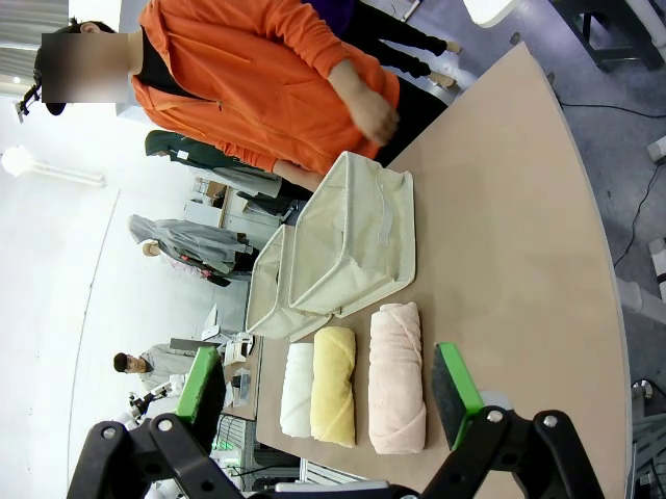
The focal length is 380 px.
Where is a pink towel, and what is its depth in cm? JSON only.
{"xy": [396, 377], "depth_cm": 48.5}
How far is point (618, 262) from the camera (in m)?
0.929
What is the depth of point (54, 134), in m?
4.058
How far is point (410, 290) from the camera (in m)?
0.594
